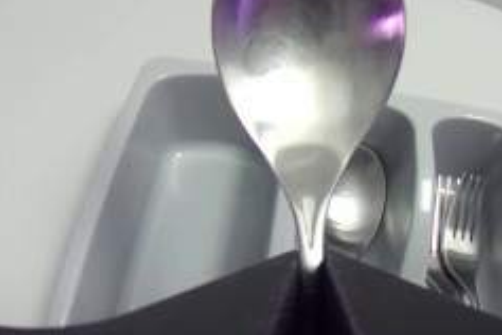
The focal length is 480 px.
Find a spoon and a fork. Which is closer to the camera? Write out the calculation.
Spoon: at (306, 20), depth ≈ 10.5 cm
Fork: at (460, 234), depth ≈ 26.0 cm
Compare the depths: 10.5 < 26.0
Closer: spoon
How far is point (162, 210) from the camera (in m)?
0.26
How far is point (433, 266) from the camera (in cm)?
24.5
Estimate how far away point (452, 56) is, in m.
0.39
